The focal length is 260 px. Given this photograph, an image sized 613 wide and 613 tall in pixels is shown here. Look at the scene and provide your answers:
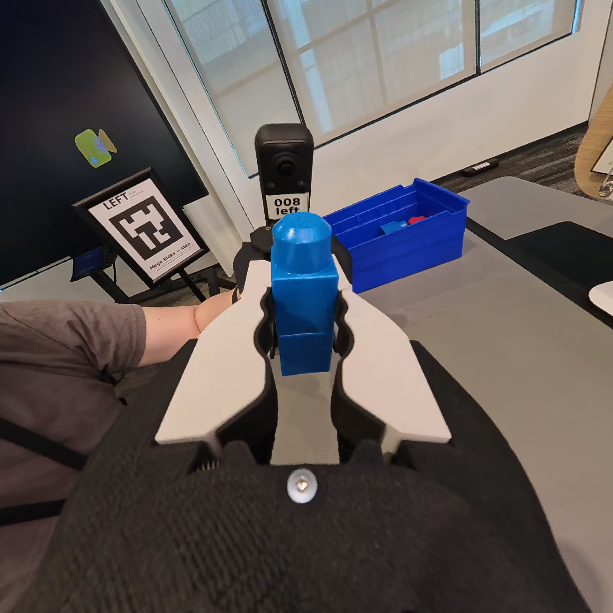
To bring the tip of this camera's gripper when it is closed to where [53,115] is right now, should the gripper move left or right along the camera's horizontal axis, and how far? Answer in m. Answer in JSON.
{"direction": "left", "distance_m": 1.105}

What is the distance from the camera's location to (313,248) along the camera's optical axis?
0.112 meters

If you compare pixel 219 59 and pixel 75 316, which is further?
pixel 219 59

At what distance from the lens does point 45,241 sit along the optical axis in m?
1.431

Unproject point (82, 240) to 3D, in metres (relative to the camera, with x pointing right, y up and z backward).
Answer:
(-1.261, 0.369, -1.448)

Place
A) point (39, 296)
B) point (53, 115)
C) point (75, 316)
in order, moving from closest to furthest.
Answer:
point (75, 316) → point (53, 115) → point (39, 296)

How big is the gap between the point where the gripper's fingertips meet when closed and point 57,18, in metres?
1.638

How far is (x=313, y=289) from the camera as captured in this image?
120 millimetres

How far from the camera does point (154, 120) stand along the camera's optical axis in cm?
114.8

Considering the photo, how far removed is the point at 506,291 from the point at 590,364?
137 millimetres

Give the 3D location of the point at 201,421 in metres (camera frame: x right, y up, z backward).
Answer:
(-0.027, -0.029, -0.066)

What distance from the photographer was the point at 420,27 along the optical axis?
207.8 centimetres

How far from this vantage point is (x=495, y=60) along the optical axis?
2.181m

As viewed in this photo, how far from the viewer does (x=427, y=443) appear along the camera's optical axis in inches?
2.43

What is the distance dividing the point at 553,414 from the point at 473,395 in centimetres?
6.3

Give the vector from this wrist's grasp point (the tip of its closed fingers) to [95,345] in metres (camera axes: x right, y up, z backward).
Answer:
(-0.298, -0.062, -0.221)

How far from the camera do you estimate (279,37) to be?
210.8cm

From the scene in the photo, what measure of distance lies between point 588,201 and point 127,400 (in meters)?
2.319

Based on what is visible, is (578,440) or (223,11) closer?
(578,440)

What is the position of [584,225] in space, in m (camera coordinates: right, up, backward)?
(0.443, 0.130, -0.410)

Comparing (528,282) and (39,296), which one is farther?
(39,296)

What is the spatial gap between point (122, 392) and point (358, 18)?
340.3cm

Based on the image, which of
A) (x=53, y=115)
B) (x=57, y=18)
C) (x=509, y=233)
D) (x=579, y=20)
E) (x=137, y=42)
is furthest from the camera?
(x=579, y=20)

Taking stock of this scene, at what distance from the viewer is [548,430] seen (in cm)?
23.3

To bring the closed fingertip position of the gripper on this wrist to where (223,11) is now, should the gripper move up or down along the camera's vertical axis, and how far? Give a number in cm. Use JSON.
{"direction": "up", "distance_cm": 231.4}

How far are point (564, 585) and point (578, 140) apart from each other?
11.714ft

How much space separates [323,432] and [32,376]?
366 millimetres
